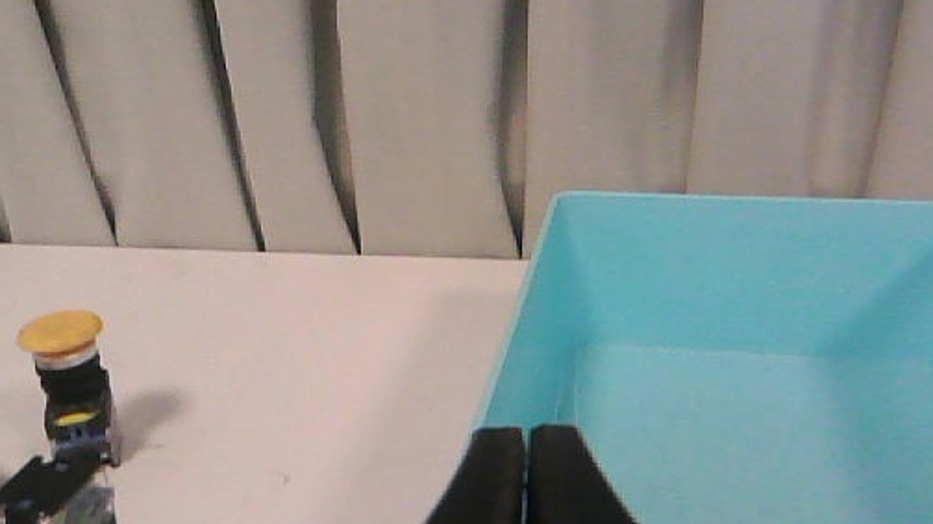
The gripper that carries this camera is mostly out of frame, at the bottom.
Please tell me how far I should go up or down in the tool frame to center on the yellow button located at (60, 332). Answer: Down 0.110m.
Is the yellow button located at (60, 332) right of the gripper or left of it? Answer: left
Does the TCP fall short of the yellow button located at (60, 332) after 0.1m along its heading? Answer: Yes.
